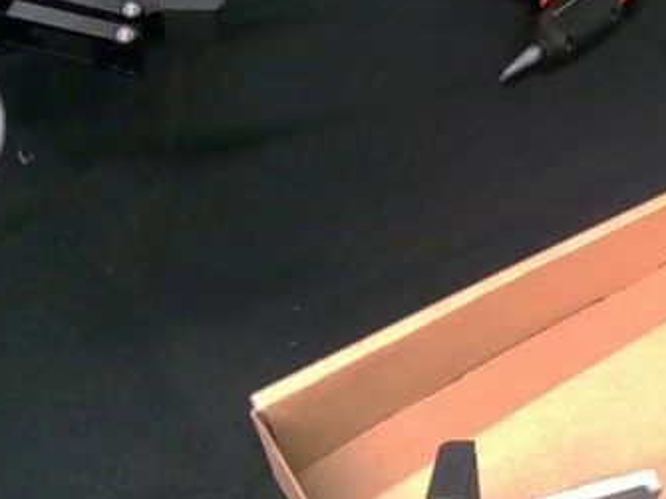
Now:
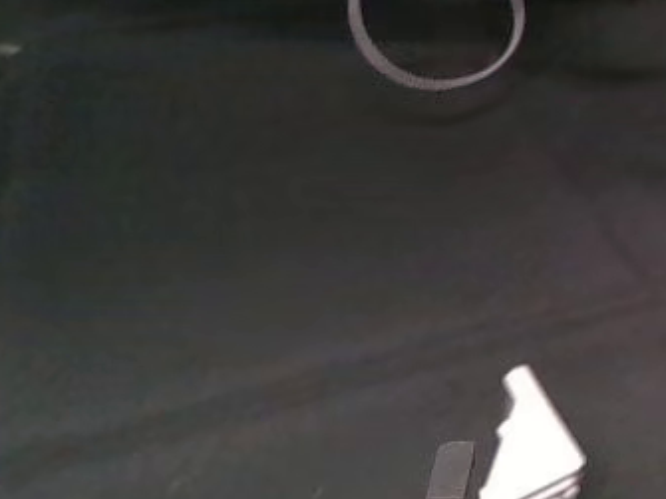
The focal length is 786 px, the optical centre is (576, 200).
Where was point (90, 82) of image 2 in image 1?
out of view
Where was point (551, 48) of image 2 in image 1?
[120, 120]
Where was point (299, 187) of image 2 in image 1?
out of view
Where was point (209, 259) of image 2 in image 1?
out of view
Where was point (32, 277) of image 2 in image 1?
out of view
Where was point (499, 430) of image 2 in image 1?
out of view
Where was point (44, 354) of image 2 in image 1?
out of view
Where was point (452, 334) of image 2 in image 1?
out of view
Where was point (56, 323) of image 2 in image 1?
out of view
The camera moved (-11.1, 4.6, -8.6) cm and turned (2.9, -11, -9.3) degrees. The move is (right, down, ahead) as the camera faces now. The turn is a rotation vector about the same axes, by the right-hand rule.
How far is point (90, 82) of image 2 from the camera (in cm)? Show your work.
Match in image 1: out of view, so can't triangulate
Depth ~ 39.3 cm
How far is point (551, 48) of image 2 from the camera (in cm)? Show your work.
Match in image 1: (120, 120)
Lens distortion: small
With the camera's turn undone = (120, 120) rotated by (-2.9, 11, 9.3) degrees = (318, 110)
Parallax in x = 318 - 551 = -233 px
Pixels from centre = 318 - 576 = -258 px
Depth = (focal length * move right - pixels from centre * move ahead) / parallax = (786 * (-11.1) - (-258) * (-8.6)) / (-233) = (-8724.6 - 2218.8) / (-233) = -10943.4 / (-233) = 47.0 cm
